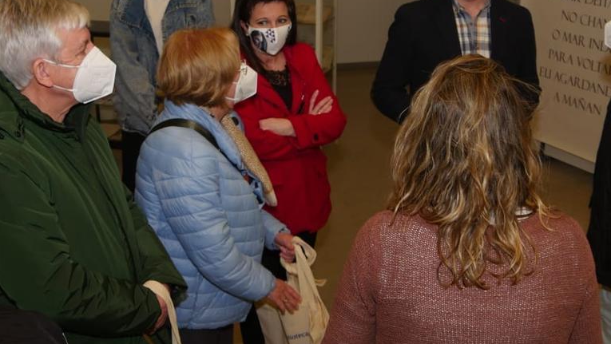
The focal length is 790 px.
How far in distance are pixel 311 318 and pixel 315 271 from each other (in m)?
1.65

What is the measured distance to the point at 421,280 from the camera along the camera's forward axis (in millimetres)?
1504

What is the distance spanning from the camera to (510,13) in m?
3.12

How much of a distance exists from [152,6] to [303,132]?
150cm

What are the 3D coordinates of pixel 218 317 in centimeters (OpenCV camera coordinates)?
(-28, 47, 259)

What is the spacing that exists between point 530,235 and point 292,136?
1.60m

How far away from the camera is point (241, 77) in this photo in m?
2.67

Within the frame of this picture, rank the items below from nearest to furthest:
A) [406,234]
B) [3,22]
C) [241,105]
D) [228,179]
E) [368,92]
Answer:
[406,234]
[3,22]
[228,179]
[241,105]
[368,92]

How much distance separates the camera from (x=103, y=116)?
696 cm

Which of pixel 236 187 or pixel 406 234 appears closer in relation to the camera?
pixel 406 234

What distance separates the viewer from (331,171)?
5931mm

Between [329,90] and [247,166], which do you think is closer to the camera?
[247,166]

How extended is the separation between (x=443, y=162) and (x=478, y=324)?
1.03ft

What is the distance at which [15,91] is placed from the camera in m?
1.96

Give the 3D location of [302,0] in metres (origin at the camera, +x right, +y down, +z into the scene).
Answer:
(-0.02, -1.35, 6.21)

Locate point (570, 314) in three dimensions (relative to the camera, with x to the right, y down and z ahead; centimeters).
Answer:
(52, 28, 155)

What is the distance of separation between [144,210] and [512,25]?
1.62m

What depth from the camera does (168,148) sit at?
2.33m

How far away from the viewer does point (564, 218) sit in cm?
158

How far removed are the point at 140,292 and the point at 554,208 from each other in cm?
111

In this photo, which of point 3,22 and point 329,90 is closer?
point 3,22

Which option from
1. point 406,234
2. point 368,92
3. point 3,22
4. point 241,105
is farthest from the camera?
point 368,92

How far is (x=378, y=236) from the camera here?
5.03ft
